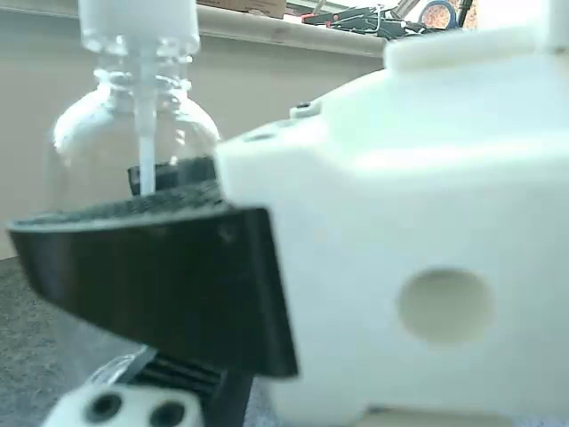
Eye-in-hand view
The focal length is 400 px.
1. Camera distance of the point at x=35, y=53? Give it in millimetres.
373mm
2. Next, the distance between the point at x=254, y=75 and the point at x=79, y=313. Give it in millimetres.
495mm
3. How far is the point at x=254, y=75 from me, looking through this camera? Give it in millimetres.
520mm
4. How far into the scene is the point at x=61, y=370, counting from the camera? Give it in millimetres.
286mm
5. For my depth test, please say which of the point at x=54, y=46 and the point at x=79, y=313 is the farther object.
The point at x=54, y=46
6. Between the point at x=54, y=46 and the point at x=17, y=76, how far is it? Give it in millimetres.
44mm
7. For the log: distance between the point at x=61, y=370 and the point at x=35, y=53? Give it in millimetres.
283mm
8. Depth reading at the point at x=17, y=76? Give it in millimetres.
370mm
